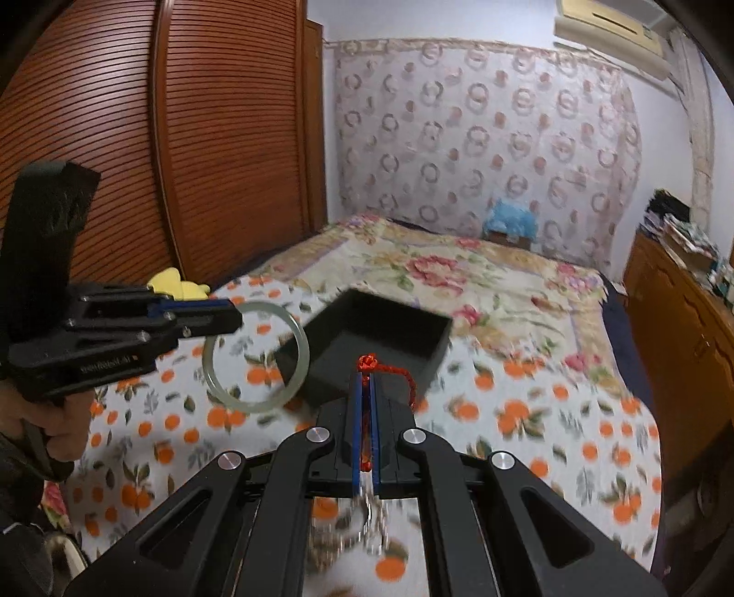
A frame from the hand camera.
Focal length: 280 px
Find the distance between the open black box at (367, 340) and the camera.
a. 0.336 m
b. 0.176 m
a
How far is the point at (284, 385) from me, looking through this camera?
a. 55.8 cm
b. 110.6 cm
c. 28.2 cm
c
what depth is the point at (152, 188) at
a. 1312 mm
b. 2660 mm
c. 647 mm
c
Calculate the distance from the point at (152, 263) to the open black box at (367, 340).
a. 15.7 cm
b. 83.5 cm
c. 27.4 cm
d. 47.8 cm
b
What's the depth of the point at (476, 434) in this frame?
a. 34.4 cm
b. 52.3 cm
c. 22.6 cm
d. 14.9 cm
c
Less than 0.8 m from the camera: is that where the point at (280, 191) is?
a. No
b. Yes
a
